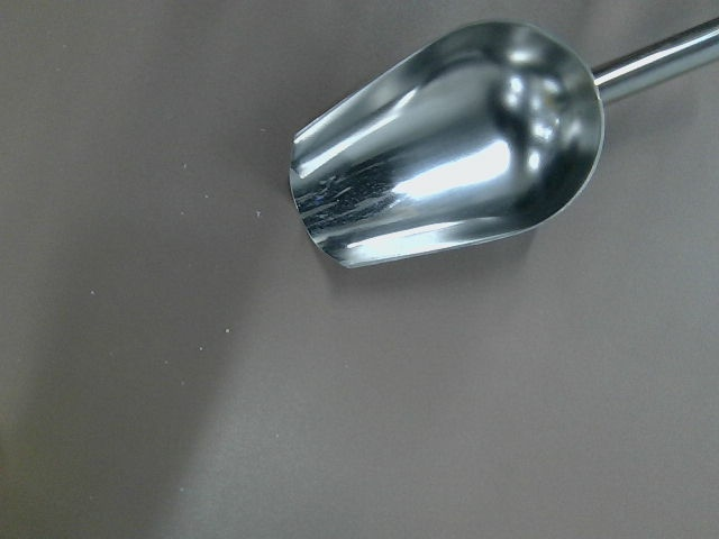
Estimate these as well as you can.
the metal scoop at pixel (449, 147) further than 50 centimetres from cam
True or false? false
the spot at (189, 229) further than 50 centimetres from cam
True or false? false
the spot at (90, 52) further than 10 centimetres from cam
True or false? true
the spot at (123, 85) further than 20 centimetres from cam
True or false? true
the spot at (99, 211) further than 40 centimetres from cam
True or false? false
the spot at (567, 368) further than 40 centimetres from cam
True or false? false
